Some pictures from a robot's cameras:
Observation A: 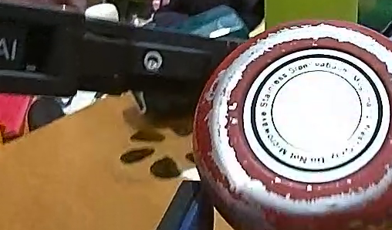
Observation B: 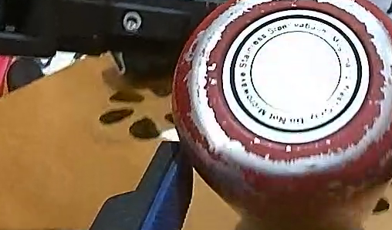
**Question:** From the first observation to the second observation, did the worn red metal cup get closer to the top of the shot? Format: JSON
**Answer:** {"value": "yes"}

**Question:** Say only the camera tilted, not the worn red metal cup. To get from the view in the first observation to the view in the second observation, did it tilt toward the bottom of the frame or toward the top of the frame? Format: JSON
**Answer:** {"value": "toward the bottom of the frame"}

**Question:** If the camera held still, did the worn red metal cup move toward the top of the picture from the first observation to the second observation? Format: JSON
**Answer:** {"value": "yes"}

